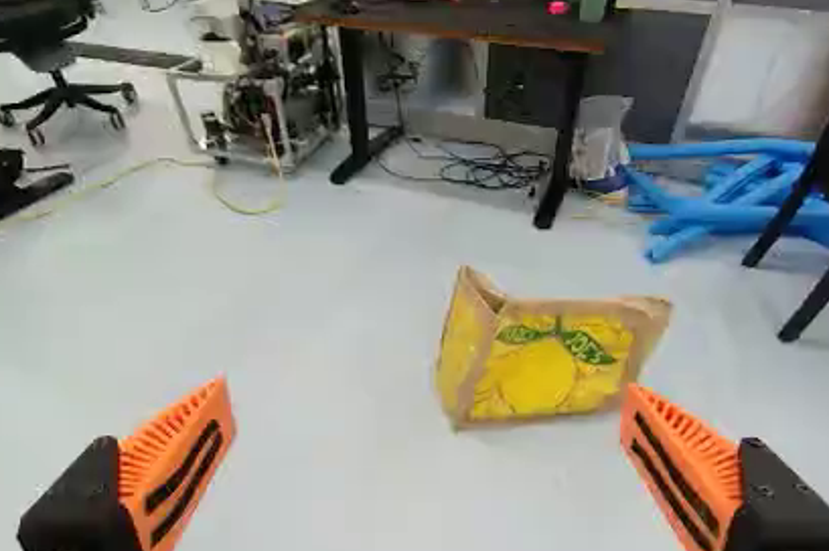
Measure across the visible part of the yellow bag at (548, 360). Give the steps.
Real span ≈ 46.1 cm
Edge pixels: (440, 343), (638, 375)
Span in the image = √((638 − 440)² + (375 − 343)²) = 201 px
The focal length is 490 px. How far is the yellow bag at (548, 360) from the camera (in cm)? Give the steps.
Depth = focal length × real span ÷ span in the image = 490 × 46.1 ÷ 201 = 112.4 cm
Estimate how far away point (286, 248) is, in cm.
167.4
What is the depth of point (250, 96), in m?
1.902
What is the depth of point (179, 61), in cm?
324.6
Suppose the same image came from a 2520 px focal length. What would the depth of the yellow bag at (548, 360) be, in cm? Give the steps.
Depth = focal length × real span ÷ span in the image = 2520 × 46.1 ÷ 201 = 578.0 cm
